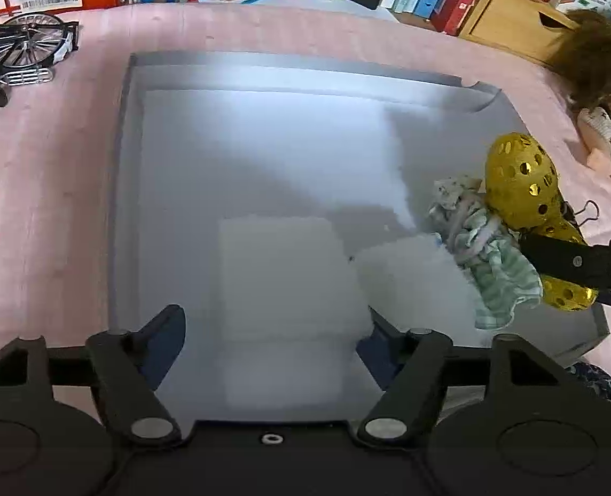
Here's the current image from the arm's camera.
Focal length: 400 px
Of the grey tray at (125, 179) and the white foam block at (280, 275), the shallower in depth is the white foam block.
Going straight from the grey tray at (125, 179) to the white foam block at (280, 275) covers 0.104 meters.
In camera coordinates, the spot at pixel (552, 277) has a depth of 0.181 meters.
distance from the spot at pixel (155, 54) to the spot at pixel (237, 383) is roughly 0.200 meters
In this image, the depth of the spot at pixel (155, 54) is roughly 0.217 meters.
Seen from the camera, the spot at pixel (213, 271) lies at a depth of 0.202 meters.
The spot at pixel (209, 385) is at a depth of 0.177 meters.
